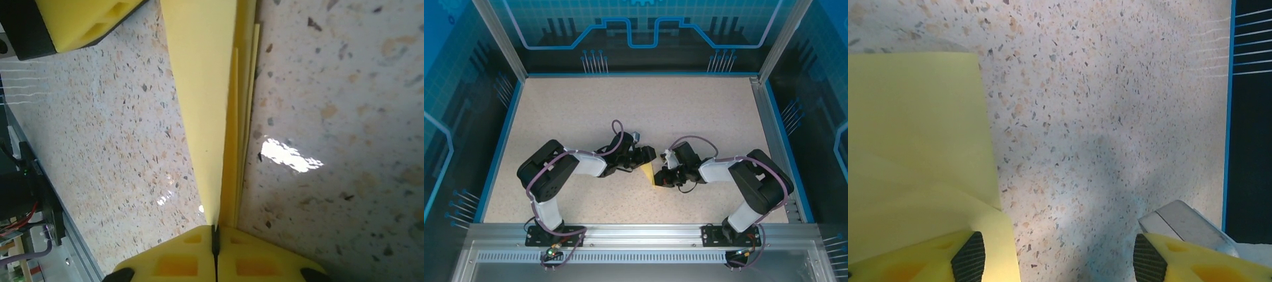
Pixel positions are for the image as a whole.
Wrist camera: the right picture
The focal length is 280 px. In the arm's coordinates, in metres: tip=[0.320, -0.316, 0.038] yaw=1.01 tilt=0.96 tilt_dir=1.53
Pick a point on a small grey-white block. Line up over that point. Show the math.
Small grey-white block: at (1181, 224)
Going straight down, the gripper lands at: (1003, 226)
Error right in the image ≈ 0.052 m
Error up in the image ≈ 0.000 m
Image right, in the arm's axes = (cos(yaw), sin(yaw)) = (cos(1.01), sin(1.01)) = (0.532, 0.847)
Image up, in the arm's axes = (-sin(yaw), cos(yaw)) = (-0.847, 0.532)
Move = error right · image right + error up · image up = 0.052 · (0.532, 0.847) + 0.000 · (-0.847, 0.532) = (0.028, 0.044) m
New position = tip + move = (0.320, -0.316) + (0.028, 0.044) = (0.348, -0.272) m
Distance to move = √(0.028² + 0.044²) = 0.052 m
Lined up before the move (within 0.02 m)? 0.052 ≥ 0.02, so no
